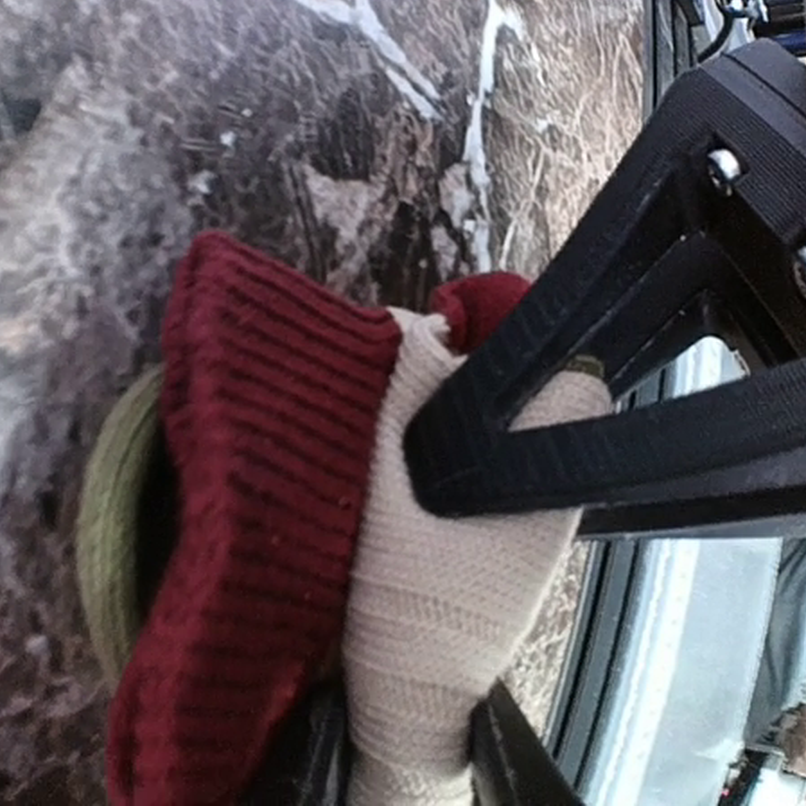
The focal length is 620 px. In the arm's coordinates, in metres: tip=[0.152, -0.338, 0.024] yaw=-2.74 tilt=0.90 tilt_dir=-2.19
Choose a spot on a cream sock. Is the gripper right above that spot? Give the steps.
Cream sock: pixel (447, 595)
Spot straight below the gripper: (338, 670)
Gap right in the picture ≈ -0.003 m
Gap up in the picture ≈ 0.023 m
Picture right, in the arm's axes = (cos(yaw), sin(yaw)) = (cos(-2.74), sin(-2.74)) = (-0.920, -0.391)
Picture up, in the arm's axes = (-sin(yaw), cos(yaw)) = (0.391, -0.920)
Move = gap right · picture right + gap up · picture up = -0.003 · (-0.920, -0.391) + 0.023 · (0.391, -0.920) = (0.012, -0.020) m
New position = tip + move = (0.152, -0.338) + (0.012, -0.020) = (0.164, -0.358) m
Length of the move = √(0.012² + (-0.020)²) = 0.023 m
Lined up (within 0.02 m)? 0.023 ≥ 0.02, so no
